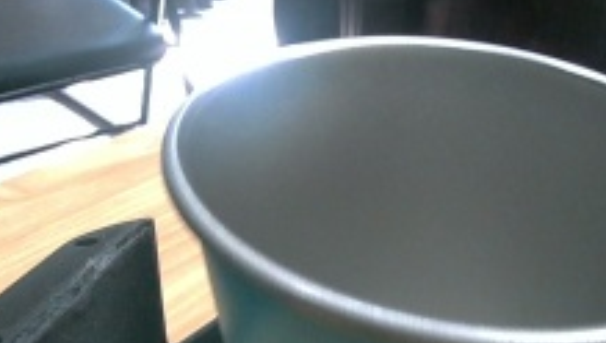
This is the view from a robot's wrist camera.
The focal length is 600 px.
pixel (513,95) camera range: 12 centimetres.
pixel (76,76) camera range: 100 centimetres.
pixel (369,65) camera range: 11 centimetres.
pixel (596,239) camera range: 10 centimetres.
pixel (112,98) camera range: 187 centimetres.
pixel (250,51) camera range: 214 centimetres.
